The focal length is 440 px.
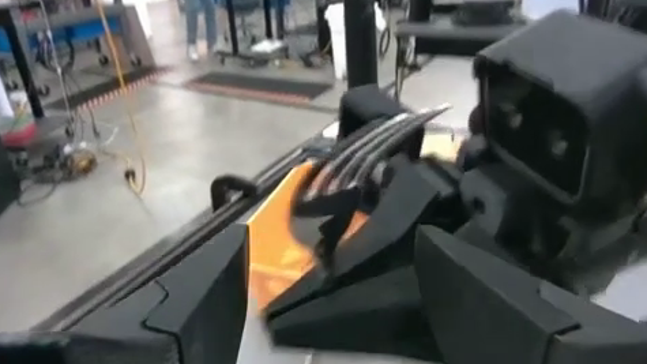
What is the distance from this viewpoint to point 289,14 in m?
4.867

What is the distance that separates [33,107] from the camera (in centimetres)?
299.8

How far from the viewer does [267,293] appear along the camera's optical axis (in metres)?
0.398

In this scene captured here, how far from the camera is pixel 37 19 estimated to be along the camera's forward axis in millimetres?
3054

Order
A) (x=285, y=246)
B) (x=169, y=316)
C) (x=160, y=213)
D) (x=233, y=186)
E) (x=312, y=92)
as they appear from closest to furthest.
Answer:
(x=169, y=316)
(x=285, y=246)
(x=233, y=186)
(x=160, y=213)
(x=312, y=92)

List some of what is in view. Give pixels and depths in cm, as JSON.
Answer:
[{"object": "tines", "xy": [379, 139], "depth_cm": 20.1}]

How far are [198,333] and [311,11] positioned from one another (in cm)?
526.4

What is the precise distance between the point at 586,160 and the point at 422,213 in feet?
0.175

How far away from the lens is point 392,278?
150 mm

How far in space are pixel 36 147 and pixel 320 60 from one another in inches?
103.59

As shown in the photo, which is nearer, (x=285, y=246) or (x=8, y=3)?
(x=285, y=246)

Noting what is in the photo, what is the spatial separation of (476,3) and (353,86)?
0.976 meters

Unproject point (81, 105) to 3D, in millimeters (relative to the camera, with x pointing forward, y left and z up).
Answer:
(3565, 2051, 644)

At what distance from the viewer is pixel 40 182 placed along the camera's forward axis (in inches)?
97.92

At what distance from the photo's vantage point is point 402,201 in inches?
6.54

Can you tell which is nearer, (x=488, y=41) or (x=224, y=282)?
(x=224, y=282)

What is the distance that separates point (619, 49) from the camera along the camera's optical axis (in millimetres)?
127

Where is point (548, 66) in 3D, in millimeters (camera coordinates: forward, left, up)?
(130, -65, 34)
